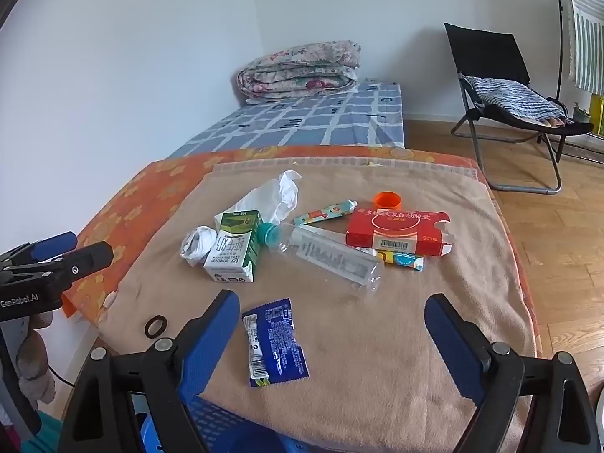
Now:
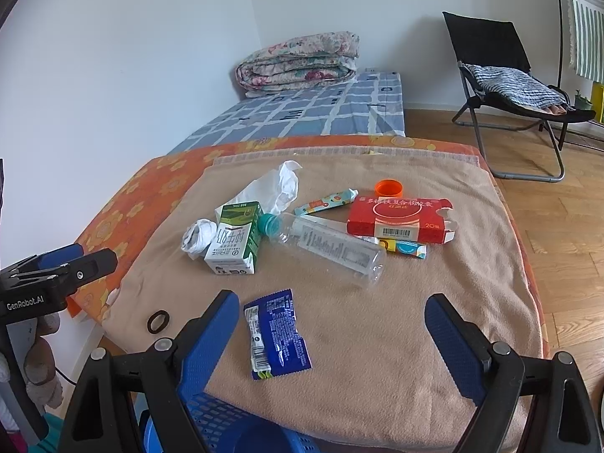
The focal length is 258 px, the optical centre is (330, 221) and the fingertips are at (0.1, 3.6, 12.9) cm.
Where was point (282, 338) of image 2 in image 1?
[280, 346]
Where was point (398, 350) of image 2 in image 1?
[394, 361]
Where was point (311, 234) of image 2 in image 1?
[310, 244]
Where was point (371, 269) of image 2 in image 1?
[369, 281]
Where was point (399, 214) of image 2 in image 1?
[397, 227]
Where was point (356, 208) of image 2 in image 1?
[355, 219]
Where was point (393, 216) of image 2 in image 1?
[391, 228]
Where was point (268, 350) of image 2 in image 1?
[266, 358]
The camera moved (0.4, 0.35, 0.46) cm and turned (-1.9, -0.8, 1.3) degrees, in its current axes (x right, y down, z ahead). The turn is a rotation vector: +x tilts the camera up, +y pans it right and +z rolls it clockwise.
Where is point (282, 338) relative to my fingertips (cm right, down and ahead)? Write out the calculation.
In image 1: (280, 346)
Lens distortion: too large to triangulate
Estimated depth ≈ 25.6 cm
Right of the camera ≈ -5.2 cm
Down from the camera ≈ 12.7 cm
From the fingertips = (right, down, depth) - fingertips = (-5.2, 12.7, 25.6) - (0.1, 3.6, 12.9) = (-5.3, 9.1, 12.7) cm
Between the fingers? no
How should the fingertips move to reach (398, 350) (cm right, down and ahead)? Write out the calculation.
In image 1: (394, 361)
Lens distortion: too large to triangulate
Estimated depth ≈ 24.4 cm
Right of the camera ≈ 7.3 cm
Down from the camera ≈ 13.9 cm
From the fingertips = (right, down, depth) - fingertips = (7.3, 13.9, 24.4) - (0.1, 3.6, 12.9) = (7.2, 10.3, 11.5) cm
Between the fingers? no
